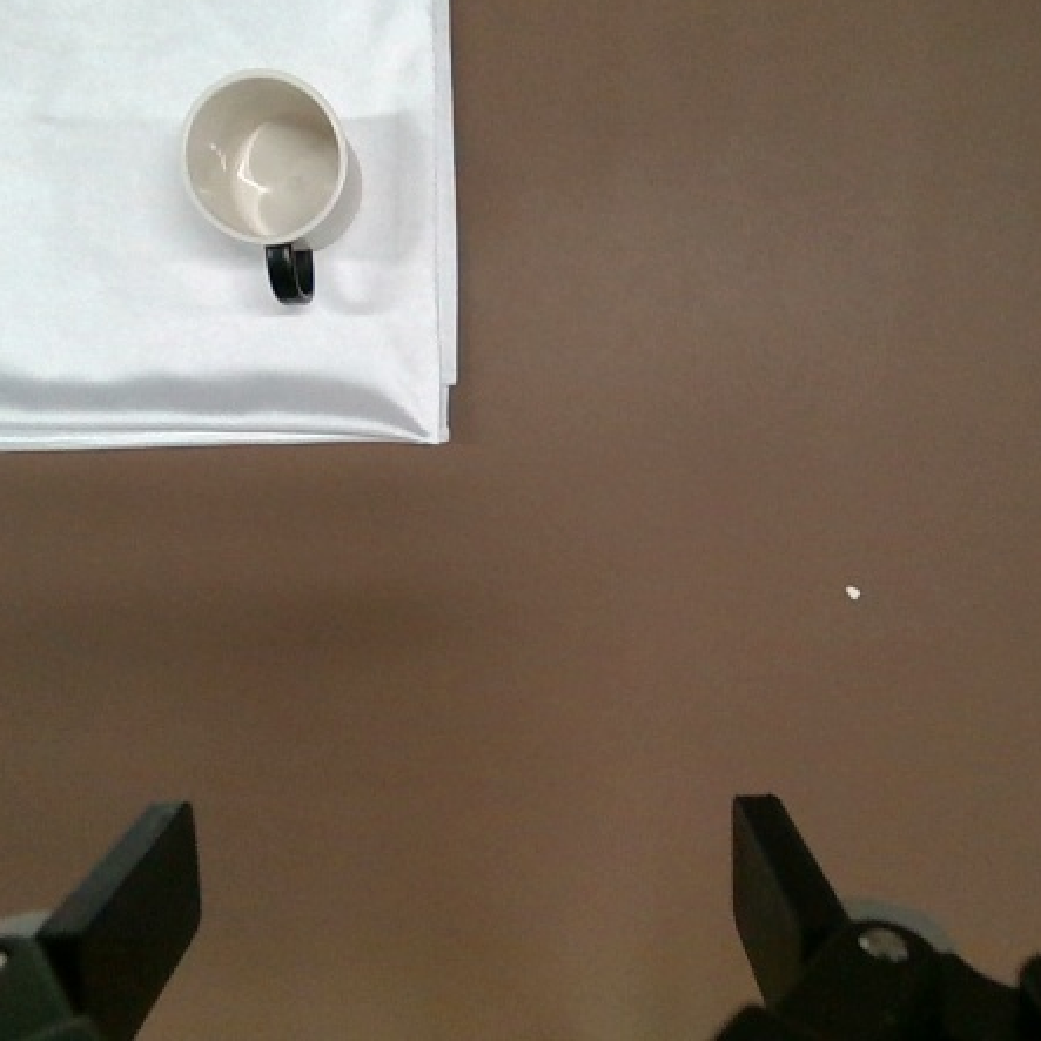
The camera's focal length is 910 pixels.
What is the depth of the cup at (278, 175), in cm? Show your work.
Physical span: about 10.5 cm
Edges: (219, 229), (338, 123)
Span in pixels = sqrt((338 - 219)^2 + (229 - 123)^2) = 159 px
Distance = focal length * physical span / span in pixels = 910 * 10.5 / 159 = 60.1 cm
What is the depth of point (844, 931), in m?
0.108
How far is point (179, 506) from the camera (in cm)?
61.7
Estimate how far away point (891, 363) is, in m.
0.616
